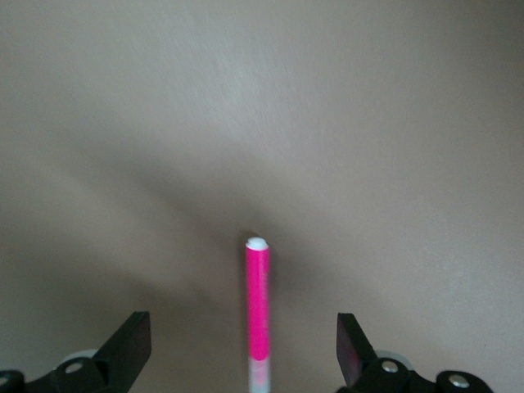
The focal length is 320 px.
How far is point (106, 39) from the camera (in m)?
0.20
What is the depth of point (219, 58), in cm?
20.8
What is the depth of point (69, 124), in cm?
20.9
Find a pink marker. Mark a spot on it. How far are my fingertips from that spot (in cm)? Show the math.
Where the fingertips would meet: at (244, 320), depth ≈ 16.4 cm
Pink marker: at (257, 249), depth ≈ 21.5 cm
Forward = object depth - fingertip depth = 21.5 - 16.4 = 5.1 cm
Right of the fingertips ≈ 0.6 cm
Down from the fingertips ≈ -2.9 cm
Distance = √(forward² + right² + down²) = √(5.1² + 0.6² + (-2.9)²) = 5.9 cm
